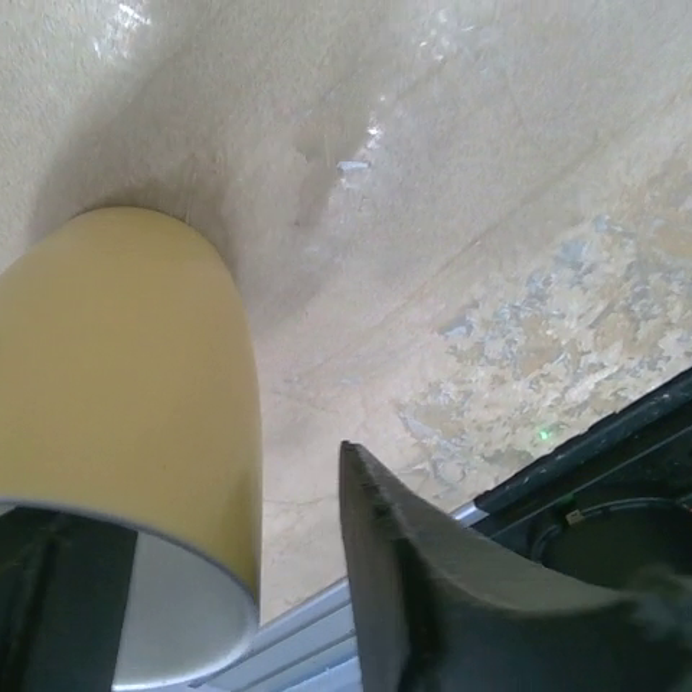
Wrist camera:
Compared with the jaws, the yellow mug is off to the left.
